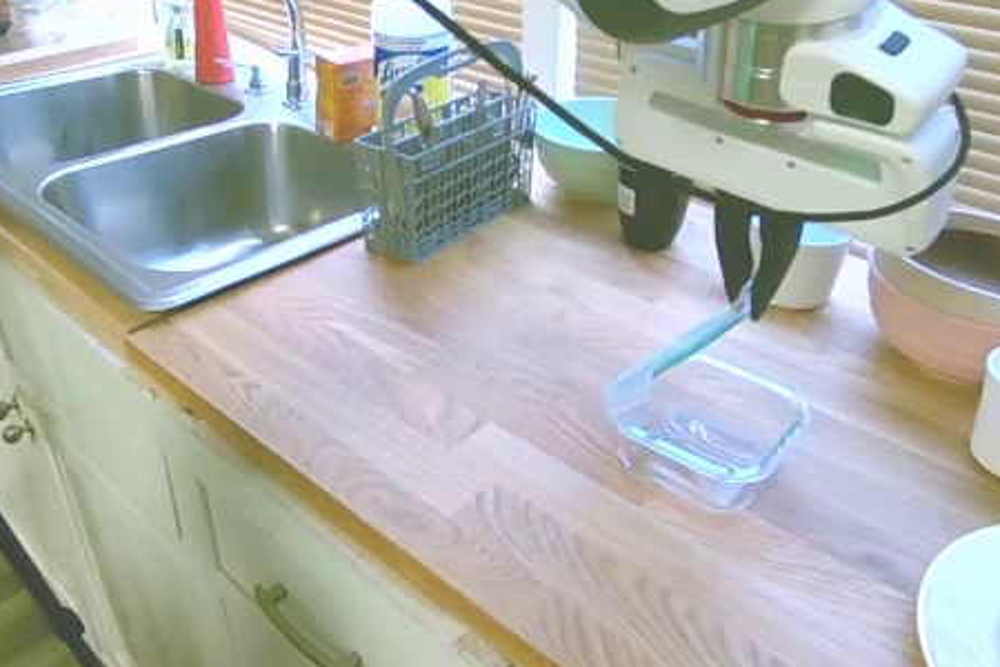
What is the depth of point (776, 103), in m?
0.43
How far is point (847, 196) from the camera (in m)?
0.46
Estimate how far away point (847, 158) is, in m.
0.45
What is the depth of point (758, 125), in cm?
47.9
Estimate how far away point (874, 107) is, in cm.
40.7
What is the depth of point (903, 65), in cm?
40.5
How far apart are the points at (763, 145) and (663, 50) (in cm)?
8.0
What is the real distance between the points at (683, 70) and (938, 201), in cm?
15.1
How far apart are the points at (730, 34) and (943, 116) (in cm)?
11.0
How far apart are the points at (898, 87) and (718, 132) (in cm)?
11.3
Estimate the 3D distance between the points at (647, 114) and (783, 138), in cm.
8.7
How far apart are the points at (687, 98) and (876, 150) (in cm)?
11.0
